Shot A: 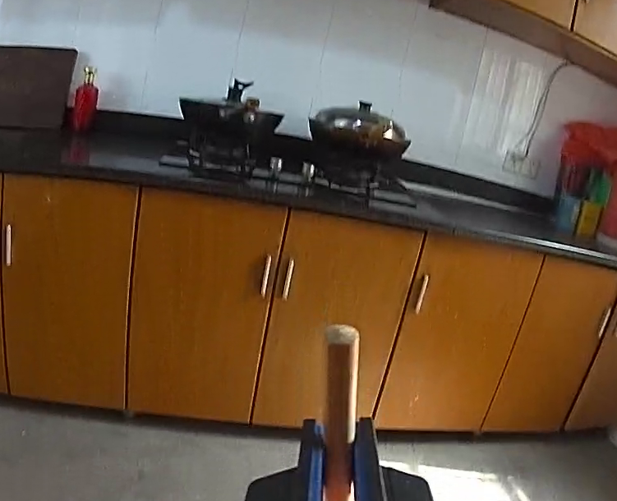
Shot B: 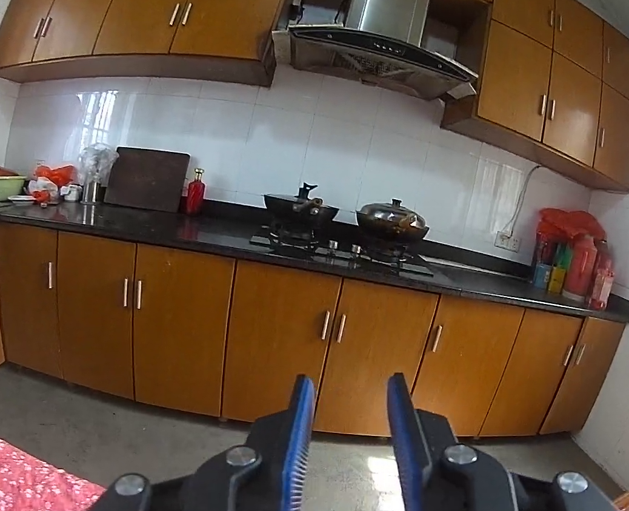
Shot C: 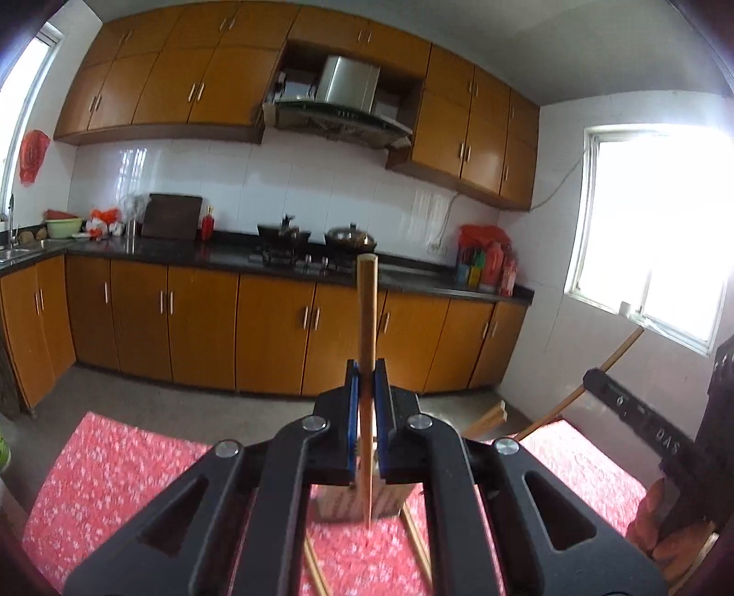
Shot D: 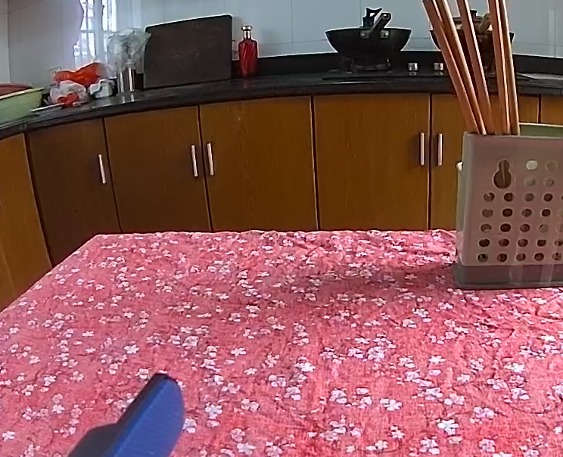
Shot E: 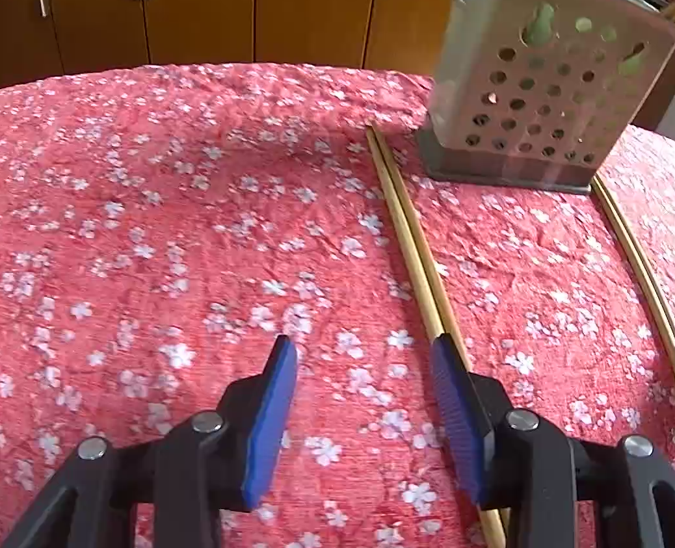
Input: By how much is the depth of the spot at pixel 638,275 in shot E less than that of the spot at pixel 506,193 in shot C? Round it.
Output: 160 centimeters.
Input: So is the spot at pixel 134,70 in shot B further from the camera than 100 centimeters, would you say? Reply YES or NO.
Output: YES.
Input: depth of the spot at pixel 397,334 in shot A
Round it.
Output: 144 centimeters.
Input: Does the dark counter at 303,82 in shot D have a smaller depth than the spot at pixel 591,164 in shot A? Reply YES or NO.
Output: YES.
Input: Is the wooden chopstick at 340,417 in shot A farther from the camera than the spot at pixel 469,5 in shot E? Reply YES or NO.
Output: NO.
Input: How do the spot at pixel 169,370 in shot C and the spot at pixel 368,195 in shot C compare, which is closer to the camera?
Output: The spot at pixel 169,370 in shot C.
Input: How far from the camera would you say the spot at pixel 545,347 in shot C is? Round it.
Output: 170 centimeters.
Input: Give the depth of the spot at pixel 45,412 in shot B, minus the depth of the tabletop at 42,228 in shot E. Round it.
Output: 96 centimeters.
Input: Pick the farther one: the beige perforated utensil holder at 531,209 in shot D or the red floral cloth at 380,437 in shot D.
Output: The beige perforated utensil holder.
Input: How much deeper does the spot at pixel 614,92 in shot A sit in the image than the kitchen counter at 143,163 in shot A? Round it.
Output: 63 centimeters.
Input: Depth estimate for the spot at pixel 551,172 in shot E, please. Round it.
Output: 23 centimeters.
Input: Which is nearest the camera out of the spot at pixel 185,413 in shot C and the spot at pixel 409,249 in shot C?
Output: The spot at pixel 185,413 in shot C.
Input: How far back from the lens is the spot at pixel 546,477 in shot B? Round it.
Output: 127 centimeters.
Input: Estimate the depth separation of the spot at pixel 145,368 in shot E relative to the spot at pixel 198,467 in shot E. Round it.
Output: 8 centimeters.
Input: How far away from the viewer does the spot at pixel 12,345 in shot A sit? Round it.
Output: 126 centimeters.
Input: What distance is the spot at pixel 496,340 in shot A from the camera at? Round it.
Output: 151 centimeters.
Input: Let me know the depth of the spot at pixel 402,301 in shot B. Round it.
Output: 134 centimeters.
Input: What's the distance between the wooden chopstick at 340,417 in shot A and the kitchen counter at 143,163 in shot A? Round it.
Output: 130 centimeters.
